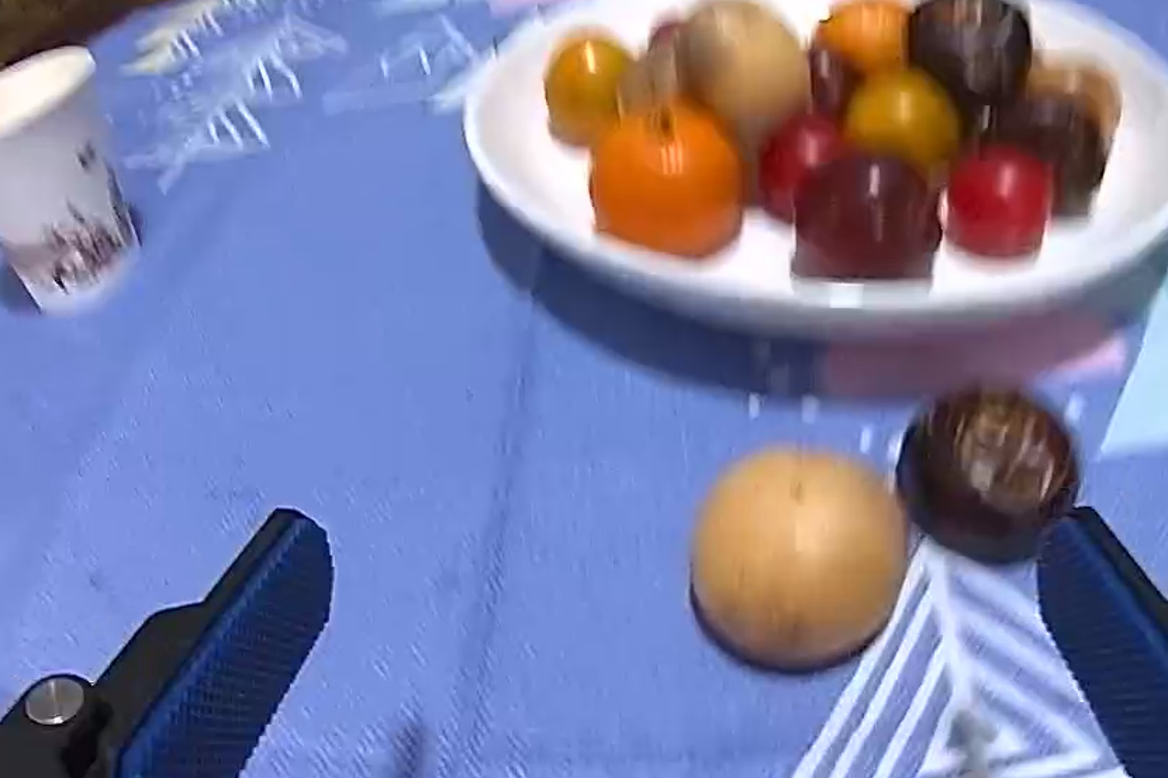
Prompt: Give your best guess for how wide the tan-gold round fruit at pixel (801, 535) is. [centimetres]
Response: 4.3 cm

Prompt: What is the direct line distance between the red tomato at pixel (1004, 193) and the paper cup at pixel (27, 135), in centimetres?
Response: 31.8 cm

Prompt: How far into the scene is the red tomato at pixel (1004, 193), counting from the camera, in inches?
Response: 9.4 in

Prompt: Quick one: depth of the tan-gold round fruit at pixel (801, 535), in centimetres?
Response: 15.7 cm

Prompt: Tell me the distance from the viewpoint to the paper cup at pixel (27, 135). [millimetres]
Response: 232 mm

